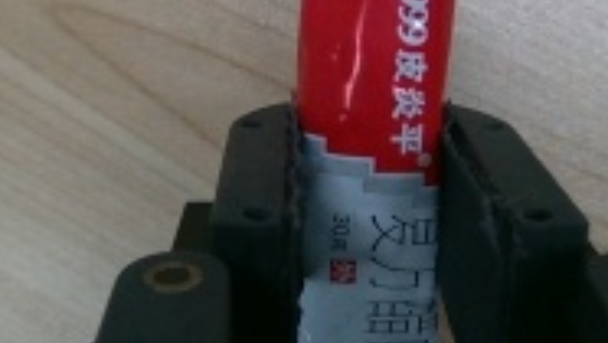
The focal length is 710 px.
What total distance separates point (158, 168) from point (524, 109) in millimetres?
63

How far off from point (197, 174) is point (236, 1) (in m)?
0.030

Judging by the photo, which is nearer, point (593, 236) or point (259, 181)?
point (259, 181)

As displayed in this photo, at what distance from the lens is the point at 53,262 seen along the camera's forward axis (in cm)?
12.7

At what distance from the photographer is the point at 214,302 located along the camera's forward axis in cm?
6.8

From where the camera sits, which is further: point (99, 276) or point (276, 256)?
point (99, 276)

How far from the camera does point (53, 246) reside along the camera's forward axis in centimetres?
12.6

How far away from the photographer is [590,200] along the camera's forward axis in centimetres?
12.0

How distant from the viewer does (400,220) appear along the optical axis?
0.090 meters

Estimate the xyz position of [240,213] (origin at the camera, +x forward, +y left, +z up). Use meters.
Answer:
(0.076, 0.007, -0.004)

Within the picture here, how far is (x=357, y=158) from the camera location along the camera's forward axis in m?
0.088

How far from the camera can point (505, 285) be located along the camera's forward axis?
0.075 m

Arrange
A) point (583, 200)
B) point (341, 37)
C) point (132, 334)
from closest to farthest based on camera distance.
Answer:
point (132, 334)
point (341, 37)
point (583, 200)

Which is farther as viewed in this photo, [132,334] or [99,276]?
[99,276]

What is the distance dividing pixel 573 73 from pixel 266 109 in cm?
5.1

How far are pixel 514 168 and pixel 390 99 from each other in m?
0.017

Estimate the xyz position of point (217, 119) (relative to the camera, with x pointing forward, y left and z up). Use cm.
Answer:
(12.1, 1.5, 0.9)

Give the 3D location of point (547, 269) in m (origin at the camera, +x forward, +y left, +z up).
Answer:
(0.074, -0.025, -0.010)

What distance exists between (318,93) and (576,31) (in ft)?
0.173

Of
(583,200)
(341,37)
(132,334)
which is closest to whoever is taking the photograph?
(132,334)

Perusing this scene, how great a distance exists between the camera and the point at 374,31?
0.273ft

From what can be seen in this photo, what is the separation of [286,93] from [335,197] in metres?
0.035

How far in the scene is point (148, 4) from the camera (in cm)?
11.8
